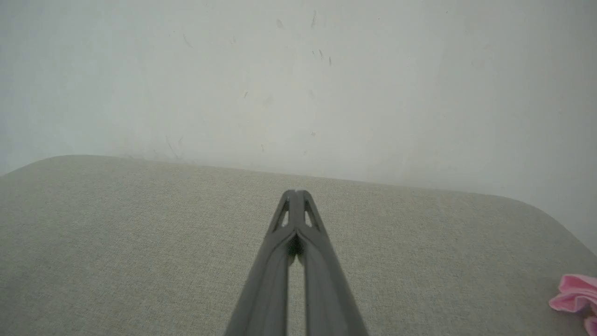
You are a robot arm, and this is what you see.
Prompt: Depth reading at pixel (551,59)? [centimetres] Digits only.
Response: 39.0

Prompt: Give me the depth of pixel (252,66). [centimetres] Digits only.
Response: 49.9

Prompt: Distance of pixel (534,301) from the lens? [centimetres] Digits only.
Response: 21.3

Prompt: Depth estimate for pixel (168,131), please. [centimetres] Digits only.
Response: 62.4

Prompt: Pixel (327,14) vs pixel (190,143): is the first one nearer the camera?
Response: yes

